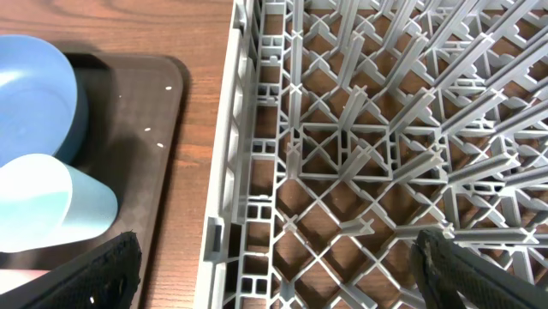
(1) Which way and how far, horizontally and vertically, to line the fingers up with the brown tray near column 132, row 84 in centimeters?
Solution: 17.3 to the left, 0.7 up
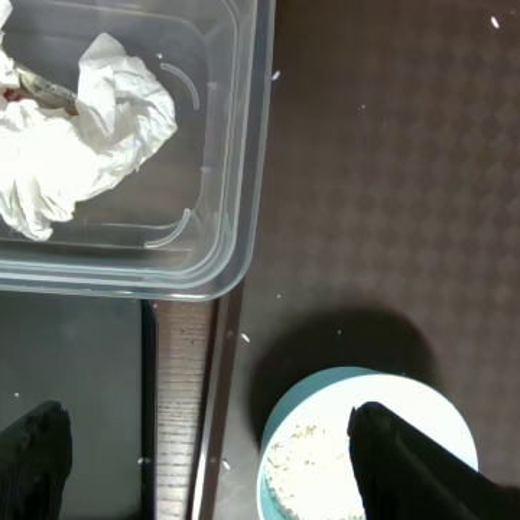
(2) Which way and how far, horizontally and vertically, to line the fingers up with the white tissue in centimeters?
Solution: 6.5 to the left, 2.5 up
